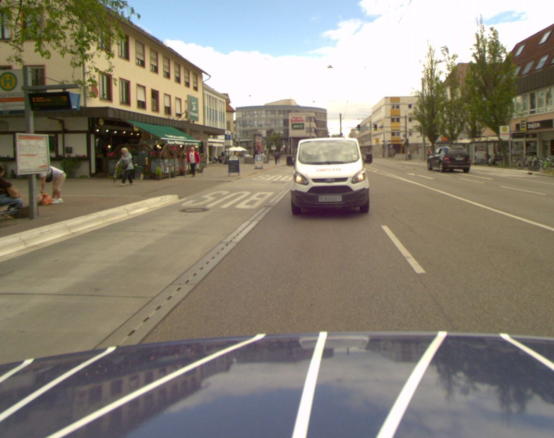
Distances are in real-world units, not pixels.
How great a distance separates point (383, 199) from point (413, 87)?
43197 mm

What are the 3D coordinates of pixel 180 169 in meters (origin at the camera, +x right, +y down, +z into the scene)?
(-5.57, -3.05, 21.86)

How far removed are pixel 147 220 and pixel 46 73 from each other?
15563 mm

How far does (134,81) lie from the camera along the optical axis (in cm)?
2416

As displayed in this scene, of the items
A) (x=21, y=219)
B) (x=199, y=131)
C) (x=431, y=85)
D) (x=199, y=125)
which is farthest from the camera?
(x=431, y=85)

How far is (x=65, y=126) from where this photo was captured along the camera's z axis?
19915 millimetres

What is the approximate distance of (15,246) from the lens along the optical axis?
6559 millimetres

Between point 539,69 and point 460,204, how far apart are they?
29764 mm

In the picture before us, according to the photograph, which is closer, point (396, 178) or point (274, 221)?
point (274, 221)

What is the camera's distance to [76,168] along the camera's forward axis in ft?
65.6

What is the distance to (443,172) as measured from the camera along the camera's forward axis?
2273 cm

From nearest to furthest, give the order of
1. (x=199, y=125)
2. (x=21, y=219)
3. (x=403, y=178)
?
(x=21, y=219), (x=403, y=178), (x=199, y=125)

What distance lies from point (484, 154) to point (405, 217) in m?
30.6

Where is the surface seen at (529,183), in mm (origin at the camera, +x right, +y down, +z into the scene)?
(11956, -1564, 15178)

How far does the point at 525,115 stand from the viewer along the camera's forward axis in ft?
103

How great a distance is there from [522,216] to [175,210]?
359 inches

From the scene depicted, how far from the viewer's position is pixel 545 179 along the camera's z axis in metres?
17.2

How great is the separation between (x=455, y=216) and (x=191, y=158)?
16216 mm

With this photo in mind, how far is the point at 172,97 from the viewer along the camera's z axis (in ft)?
97.6

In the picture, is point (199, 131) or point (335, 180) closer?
point (335, 180)

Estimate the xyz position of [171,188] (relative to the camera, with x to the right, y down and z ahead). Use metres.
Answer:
(-4.59, -1.46, 16.60)

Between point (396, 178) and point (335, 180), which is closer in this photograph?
point (335, 180)

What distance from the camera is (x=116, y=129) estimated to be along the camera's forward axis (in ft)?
72.7
